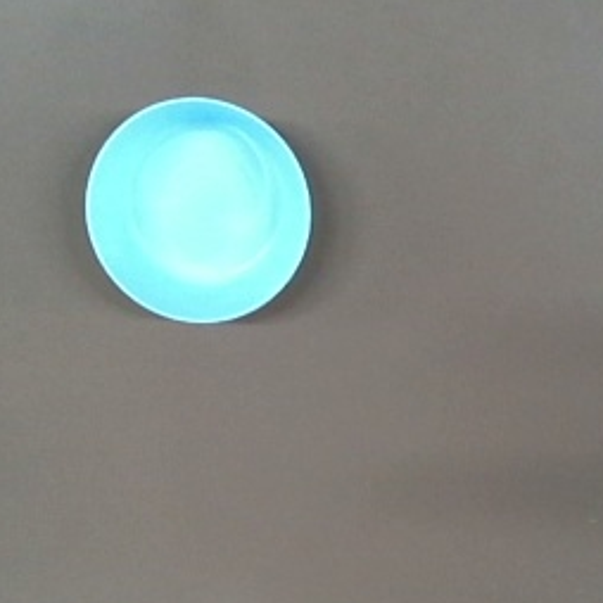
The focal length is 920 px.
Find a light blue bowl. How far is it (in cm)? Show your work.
Position in the image: (198, 198)
Opposite edges: (86, 210), (309, 210)
Size in pixels = 309 - 86 = 223 px
Real size: about 12.1 cm
Depth = focal length * real size / size in pixels = 920 * 12.1 / 223 = 49.9 cm
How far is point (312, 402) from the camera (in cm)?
57.5
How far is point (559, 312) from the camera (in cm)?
56.0
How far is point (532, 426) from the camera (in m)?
0.58
